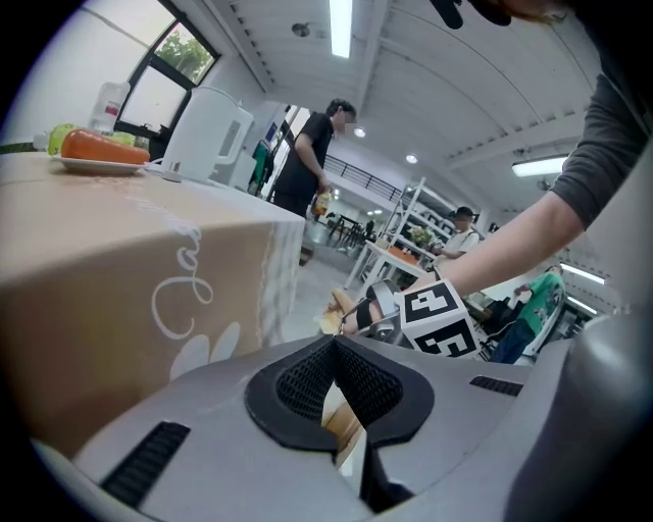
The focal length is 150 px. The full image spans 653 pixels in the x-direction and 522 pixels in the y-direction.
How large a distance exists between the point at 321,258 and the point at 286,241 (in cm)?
264.9

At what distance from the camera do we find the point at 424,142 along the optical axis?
2.12 m

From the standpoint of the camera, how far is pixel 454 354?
116 millimetres

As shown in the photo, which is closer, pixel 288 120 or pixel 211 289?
pixel 211 289

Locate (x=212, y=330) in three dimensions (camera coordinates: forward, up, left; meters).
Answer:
(0.129, -0.073, 0.123)

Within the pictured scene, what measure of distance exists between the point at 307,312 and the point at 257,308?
1.13 metres

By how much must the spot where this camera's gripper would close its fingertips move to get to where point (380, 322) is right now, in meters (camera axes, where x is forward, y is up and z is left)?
(0.045, -0.013, -0.044)

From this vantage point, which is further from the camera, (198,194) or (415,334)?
(198,194)

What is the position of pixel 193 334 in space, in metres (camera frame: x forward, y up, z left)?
(0.101, -0.065, 0.121)

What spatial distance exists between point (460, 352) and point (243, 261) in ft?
0.83

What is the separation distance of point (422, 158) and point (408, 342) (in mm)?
3464

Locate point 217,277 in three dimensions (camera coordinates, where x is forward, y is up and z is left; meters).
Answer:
(0.124, -0.016, 0.104)

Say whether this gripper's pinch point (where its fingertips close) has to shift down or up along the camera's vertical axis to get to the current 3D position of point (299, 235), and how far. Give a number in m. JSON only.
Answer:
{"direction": "up", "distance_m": 0.133}

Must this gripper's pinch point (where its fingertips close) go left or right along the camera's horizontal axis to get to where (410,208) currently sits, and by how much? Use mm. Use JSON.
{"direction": "right", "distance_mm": 1134}

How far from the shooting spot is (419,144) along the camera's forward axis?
2.23 metres

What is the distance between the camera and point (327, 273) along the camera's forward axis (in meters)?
2.37

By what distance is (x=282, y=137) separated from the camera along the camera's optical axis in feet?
11.83

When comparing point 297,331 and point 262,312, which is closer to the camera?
point 262,312

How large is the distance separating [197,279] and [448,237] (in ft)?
9.40

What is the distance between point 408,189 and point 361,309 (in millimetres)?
2754

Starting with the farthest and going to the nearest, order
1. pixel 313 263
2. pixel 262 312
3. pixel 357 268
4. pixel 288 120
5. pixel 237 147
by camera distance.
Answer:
pixel 288 120 > pixel 313 263 > pixel 357 268 > pixel 237 147 > pixel 262 312

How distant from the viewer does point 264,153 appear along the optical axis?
263.2 centimetres

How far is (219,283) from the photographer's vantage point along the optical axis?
129 mm

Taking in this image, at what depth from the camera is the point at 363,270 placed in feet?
9.45

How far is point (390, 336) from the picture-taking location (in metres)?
0.14

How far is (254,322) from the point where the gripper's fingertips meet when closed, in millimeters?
199

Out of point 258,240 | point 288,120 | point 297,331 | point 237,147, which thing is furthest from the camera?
point 288,120
